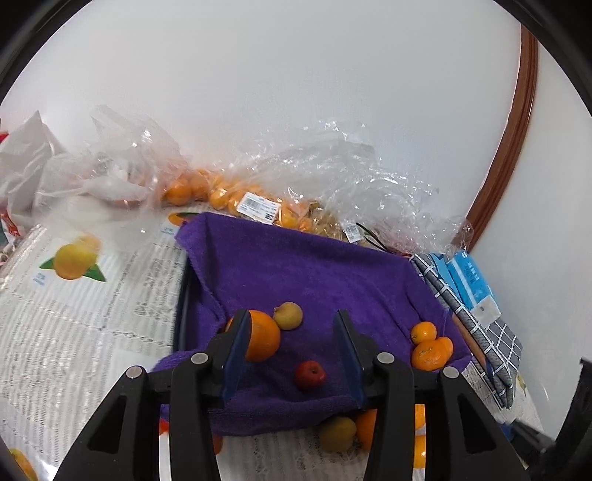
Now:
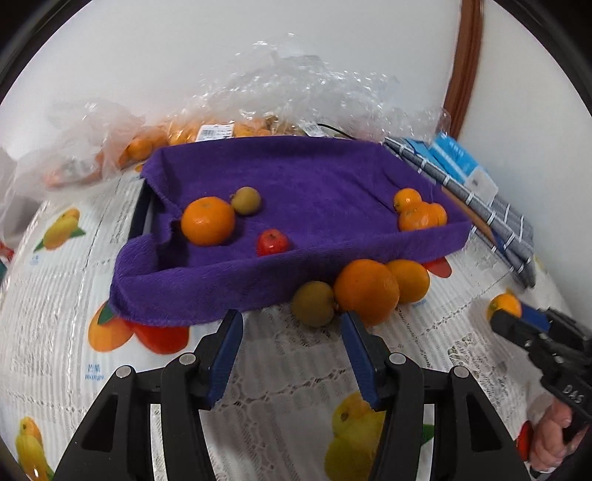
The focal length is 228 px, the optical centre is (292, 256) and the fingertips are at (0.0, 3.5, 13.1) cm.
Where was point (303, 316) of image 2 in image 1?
[326, 444]
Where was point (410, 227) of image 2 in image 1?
[422, 365]
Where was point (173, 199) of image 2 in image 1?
[213, 288]
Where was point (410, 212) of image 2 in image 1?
[425, 350]
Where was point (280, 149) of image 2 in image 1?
[321, 251]
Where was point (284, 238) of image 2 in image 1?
[322, 371]
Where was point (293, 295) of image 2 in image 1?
[321, 425]
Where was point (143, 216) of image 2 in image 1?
[181, 306]
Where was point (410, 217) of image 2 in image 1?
[425, 355]
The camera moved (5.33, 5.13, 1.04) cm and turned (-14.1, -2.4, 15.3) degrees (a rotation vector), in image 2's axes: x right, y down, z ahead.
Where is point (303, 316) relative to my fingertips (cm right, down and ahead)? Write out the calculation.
Match in image 1: (326, 444)
Lens distortion: too large to triangulate
Depth by eye ≈ 13.0 cm
Right of the camera = (x - centre x) × depth / focal length = (303 - 292) × 13.0 / 228 = 0.6 cm
Down from the camera = (y - centre y) × depth / focal length = (316 - 256) × 13.0 / 228 = 3.4 cm
From the fingertips = (right, down, depth) - fingertips = (0.6, 3.4, 13.0) - (0.0, 3.5, 13.1) = (0.6, -0.1, -0.1) cm
Between the fingers? yes
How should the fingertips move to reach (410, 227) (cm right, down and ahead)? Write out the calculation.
Match in image 1: (422, 365)
Lens distortion: too large to triangulate
Depth by eye ≈ 19.4 cm
Right of the camera ≈ 11.1 cm
Down from the camera ≈ -2.8 cm
From the fingertips = (right, down, depth) - fingertips = (11.1, -2.8, 19.4) - (0.0, 3.5, 13.1) = (11.1, -6.3, 6.3) cm
Between the fingers? no
